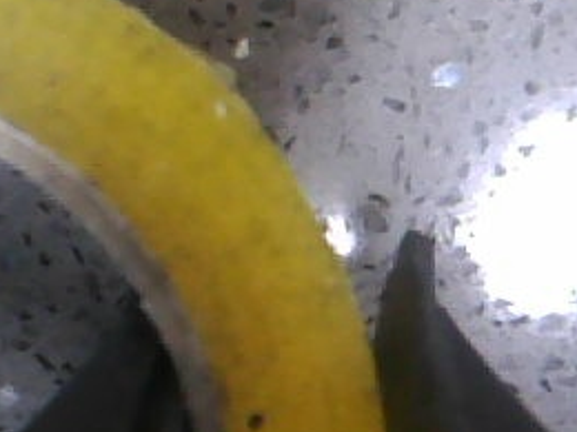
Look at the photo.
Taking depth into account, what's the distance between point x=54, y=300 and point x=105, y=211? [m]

approx. 0.053 meters

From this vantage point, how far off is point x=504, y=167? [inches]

approx. 5.7 inches

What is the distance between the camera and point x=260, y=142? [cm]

approx. 10.4 centimeters

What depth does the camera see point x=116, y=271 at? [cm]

approx. 15.0 centimeters

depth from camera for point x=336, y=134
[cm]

approx. 14.6 centimeters

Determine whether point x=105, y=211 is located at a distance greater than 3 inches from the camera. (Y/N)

Y

